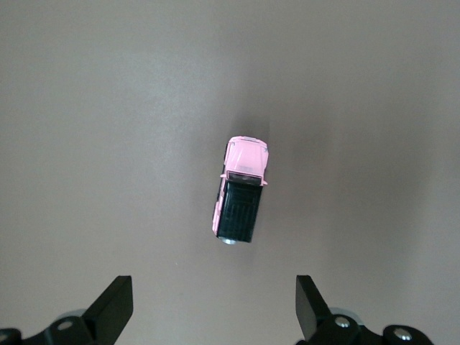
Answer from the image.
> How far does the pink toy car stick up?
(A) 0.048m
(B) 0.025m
A
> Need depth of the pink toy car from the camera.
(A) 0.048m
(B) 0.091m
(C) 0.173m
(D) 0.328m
D
